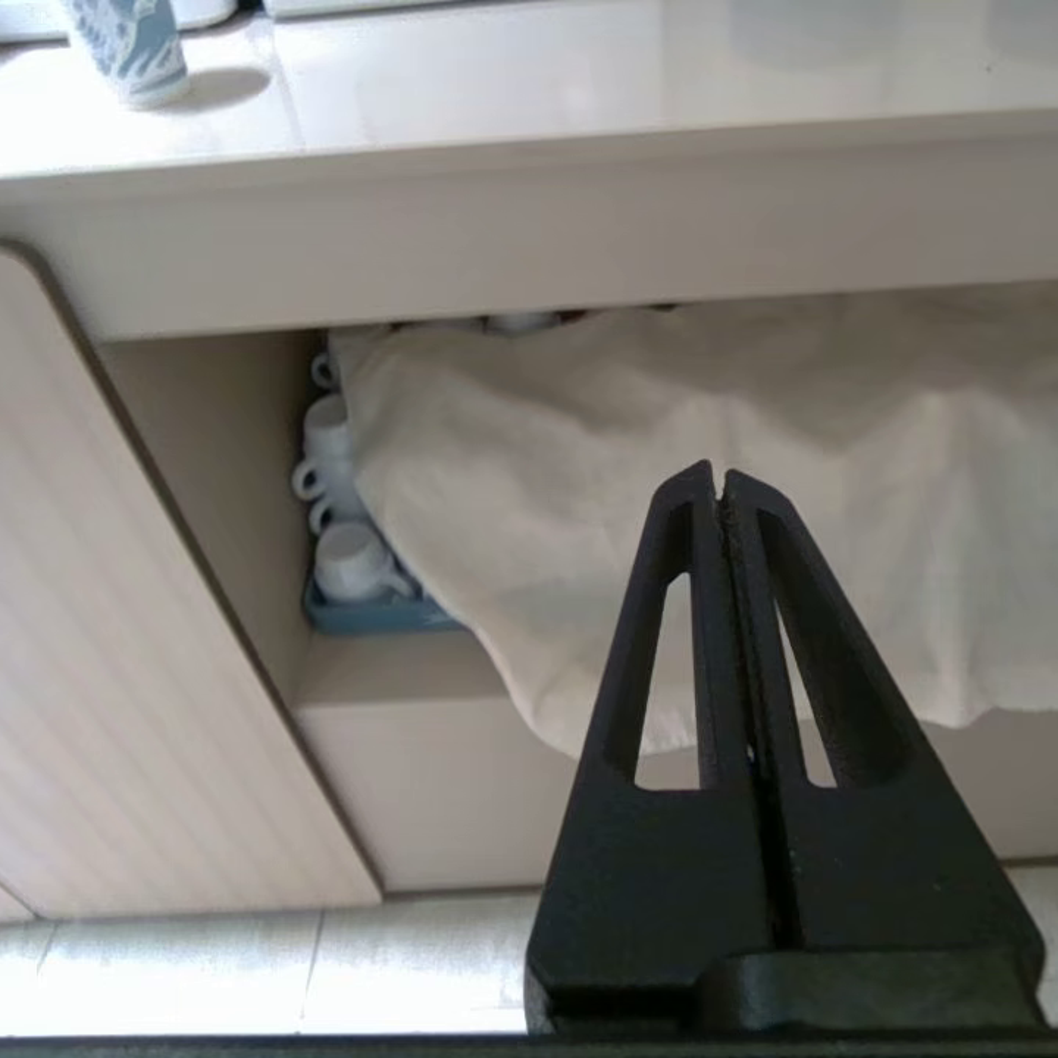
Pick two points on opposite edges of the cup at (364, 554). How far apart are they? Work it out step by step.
Real span ≈ 7.0 cm
Endpoints: (364, 525), (364, 601)
Span in the image = 601 − 525 = 76 px
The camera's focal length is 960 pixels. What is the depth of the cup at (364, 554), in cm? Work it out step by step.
Distance = focal length × real span ÷ span in the image = 960 × 7.0 ÷ 76 = 88.4 cm
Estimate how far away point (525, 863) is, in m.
1.061
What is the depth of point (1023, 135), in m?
0.500
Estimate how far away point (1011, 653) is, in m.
0.832
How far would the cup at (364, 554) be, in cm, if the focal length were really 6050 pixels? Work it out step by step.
Distance = focal length × real span ÷ span in the image = 6050 × 7.0 ÷ 76 = 557.2 cm
